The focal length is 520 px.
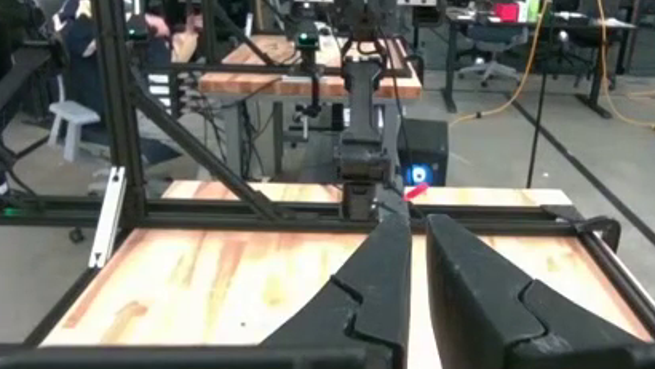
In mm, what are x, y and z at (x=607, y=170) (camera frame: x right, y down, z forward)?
(1820, -91, 3215)

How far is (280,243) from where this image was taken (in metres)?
0.830

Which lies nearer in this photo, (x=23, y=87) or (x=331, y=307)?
(x=331, y=307)

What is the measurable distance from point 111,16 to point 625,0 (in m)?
4.833

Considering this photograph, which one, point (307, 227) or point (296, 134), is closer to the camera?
point (307, 227)

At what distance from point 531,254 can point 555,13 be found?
412.4 cm

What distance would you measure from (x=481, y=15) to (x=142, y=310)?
4.138 metres

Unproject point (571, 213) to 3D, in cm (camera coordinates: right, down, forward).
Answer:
(42.1, 5.0, 86.7)

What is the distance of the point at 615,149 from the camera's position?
139.78 inches

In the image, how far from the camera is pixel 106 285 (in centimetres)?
73.4

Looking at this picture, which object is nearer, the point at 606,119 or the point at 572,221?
the point at 572,221

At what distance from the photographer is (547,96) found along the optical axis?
483.8cm

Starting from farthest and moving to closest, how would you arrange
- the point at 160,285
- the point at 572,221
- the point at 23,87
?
1. the point at 23,87
2. the point at 572,221
3. the point at 160,285

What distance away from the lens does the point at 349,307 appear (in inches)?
2.70

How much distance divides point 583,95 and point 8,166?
16.510 feet

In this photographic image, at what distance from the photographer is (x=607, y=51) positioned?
458.8 cm

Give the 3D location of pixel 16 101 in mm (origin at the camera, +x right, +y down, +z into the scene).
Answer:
(-518, -141, 915)

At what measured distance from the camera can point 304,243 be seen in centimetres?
83.0

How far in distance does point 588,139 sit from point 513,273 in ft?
13.618

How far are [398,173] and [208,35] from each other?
1355 mm

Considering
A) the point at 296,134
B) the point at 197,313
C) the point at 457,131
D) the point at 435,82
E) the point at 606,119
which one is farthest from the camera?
the point at 435,82

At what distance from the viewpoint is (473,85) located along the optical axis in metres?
5.042

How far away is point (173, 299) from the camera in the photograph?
70.5 cm
